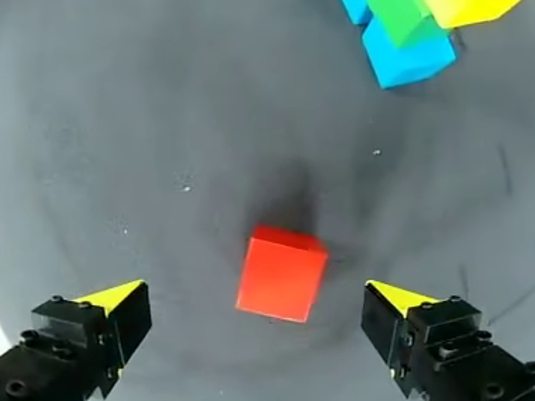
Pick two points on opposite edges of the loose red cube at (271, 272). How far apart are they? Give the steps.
Actual span ≈ 3.0 cm
Opposite edges: (242, 266), (319, 283)
Span in the image = √((319 − 242)² + (283 − 266)²) = 79 px
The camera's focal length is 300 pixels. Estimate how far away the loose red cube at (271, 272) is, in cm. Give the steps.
Depth = focal length × actual span ÷ span in the image = 300 × 3.0 ÷ 79 = 11.4 cm
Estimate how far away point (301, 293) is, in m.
0.107
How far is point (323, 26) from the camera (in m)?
0.134
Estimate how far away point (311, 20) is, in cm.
13.4
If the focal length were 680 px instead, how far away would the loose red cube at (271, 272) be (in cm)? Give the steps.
Depth = focal length × actual span ÷ span in the image = 680 × 3.0 ÷ 79 = 25.8 cm
